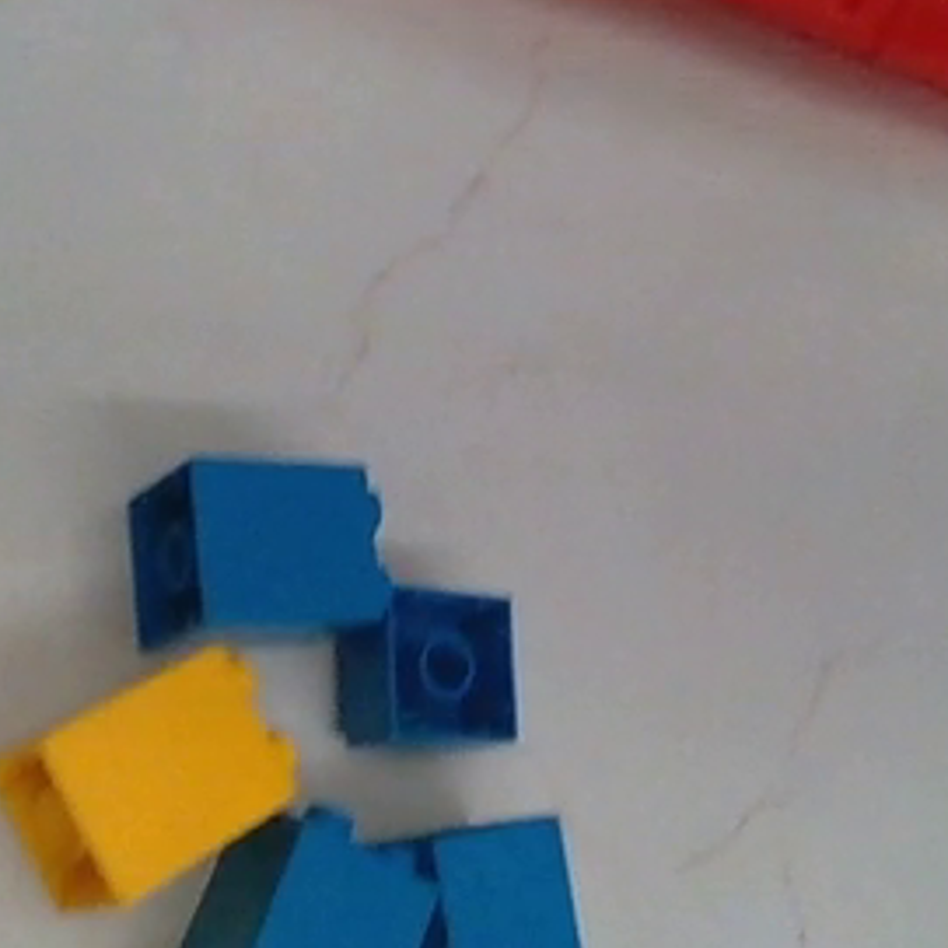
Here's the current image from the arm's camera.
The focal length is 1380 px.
[request] Which way should the wrist camera pan, right or left, to push the blue lego seen at (243, 543) out of the image soonest?
[reply] right
[request] Does hugging the left side of the frame give more or less clearance from the blue lego seen at (243, 543) than hugging the right side?
[reply] less
